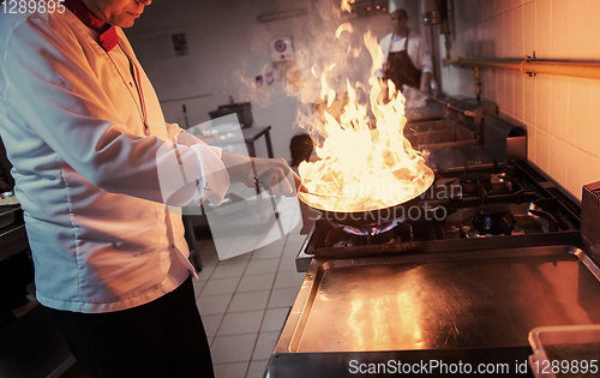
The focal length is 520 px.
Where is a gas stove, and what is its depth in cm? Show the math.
Location: (460, 216)
Edges: (304, 245), (577, 204)
Span in the image = sqrt((577 - 304)^2 + (245 - 204)^2) = 276 px
Real span ≈ 67.3 cm
Distance = focal length * real span / span in the image = 520 * 67.3 / 276 = 126.8 cm
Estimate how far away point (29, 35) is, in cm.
98.8
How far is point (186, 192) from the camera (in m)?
1.051
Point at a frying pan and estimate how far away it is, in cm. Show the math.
Location: (369, 214)
Edges: (321, 216), (432, 184)
Span in the image = sqrt((432 - 321)^2 + (216 - 184)^2) = 116 px
Real span ≈ 26.5 cm
Distance = focal length * real span / span in the image = 520 * 26.5 / 116 = 118.8 cm
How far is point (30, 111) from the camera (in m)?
0.994
